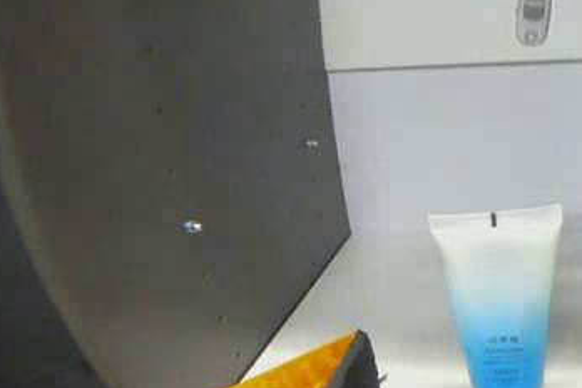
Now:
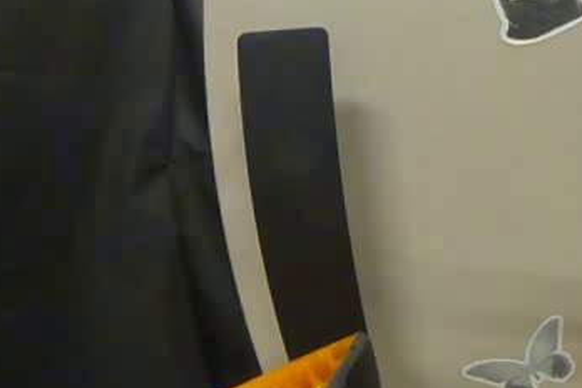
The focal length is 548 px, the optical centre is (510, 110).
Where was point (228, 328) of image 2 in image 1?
hidden
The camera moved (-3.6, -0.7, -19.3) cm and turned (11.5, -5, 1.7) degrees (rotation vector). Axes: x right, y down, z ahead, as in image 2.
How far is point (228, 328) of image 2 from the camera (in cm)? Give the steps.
In image 1: hidden, so can't triangulate
Depth ~ 84.2 cm
